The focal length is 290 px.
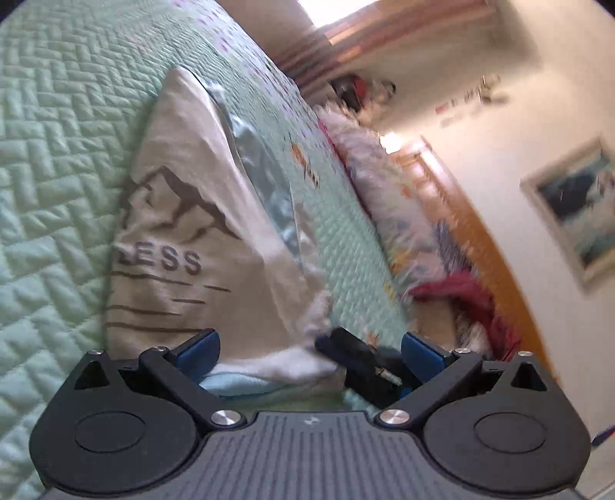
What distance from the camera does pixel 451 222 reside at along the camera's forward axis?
1439 millimetres

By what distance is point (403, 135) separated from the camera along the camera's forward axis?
1.935m

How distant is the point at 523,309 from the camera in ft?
3.539

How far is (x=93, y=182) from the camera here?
133 millimetres

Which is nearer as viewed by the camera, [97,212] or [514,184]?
[97,212]

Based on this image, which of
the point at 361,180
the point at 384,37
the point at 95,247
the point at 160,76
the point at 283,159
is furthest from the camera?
the point at 384,37

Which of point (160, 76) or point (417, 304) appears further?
point (417, 304)

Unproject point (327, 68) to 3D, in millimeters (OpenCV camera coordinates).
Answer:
(118, -1540, 1832)

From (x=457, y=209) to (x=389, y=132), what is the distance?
3.112 feet

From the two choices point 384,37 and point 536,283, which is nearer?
point 536,283

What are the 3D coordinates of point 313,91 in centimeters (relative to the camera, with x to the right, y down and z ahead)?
(0.8, -137.5, 194.4)

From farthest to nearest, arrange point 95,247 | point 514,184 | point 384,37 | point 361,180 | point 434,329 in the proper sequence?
point 384,37
point 514,184
point 361,180
point 434,329
point 95,247

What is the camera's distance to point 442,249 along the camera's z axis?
0.962 m

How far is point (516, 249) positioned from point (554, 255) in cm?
25.1

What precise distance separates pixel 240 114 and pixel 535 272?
157.8 cm

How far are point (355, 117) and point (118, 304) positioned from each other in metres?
2.279

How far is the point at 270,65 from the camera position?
3.420 feet

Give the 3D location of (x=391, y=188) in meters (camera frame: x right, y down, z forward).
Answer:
(0.322, -0.318, 1.102)

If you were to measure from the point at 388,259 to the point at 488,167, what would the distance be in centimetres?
121.6

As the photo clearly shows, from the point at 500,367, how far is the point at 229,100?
0.492 m

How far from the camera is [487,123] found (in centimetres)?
160.6

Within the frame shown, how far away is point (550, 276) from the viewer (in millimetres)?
1157

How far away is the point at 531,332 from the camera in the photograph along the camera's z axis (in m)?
1.019
